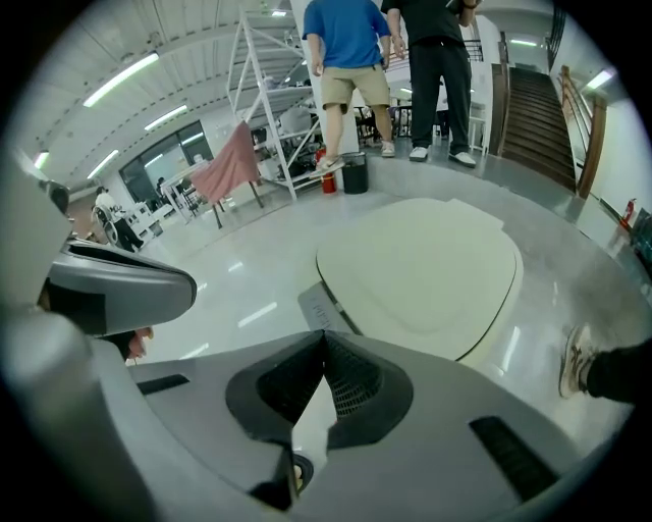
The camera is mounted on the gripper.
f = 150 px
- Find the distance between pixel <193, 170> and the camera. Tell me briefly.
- Somewhere near 167 cm.
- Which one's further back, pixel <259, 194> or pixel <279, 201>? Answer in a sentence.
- The more distant is pixel <259, 194>.
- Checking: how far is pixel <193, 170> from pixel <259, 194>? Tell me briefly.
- About 117 cm, straight-line.
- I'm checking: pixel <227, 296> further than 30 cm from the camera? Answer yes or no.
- yes
